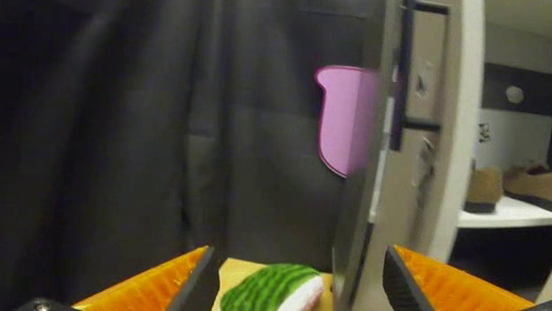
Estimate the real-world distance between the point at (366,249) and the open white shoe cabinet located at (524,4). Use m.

0.582 m

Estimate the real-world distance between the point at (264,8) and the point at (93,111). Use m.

0.485 m

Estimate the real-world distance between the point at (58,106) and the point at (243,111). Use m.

0.457 m

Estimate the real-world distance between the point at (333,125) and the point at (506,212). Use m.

0.442 m

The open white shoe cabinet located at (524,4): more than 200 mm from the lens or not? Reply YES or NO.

YES

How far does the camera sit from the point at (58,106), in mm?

401 mm

